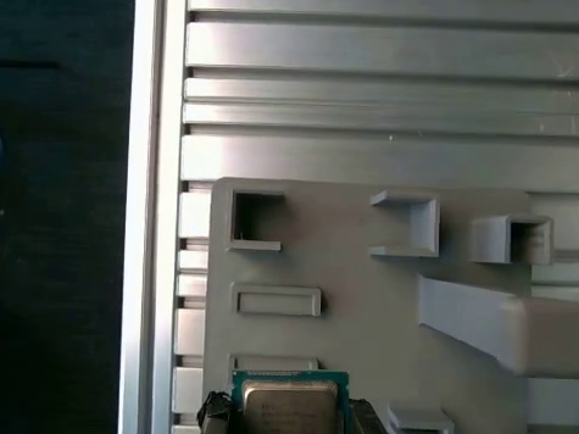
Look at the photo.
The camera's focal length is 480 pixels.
From the look of it, the cpu @ (289, 424) is 0.14 meters from the camera.
The estimated depth of the grey fixture tray @ (360, 321) from the camera is 0.32 meters.
Checking the surface at (185, 316) against the surface at (12, 99), the farther from the camera turns out to be the surface at (12, 99).
A string stretched from the grey fixture tray @ (360, 321) to the cpu @ (289, 424) would measure 0.19 meters.
From the look of it, the surface at (152, 198) is 0.33 meters from the camera.
From the look of it, the surface at (423, 350) is 0.33 meters from the camera.
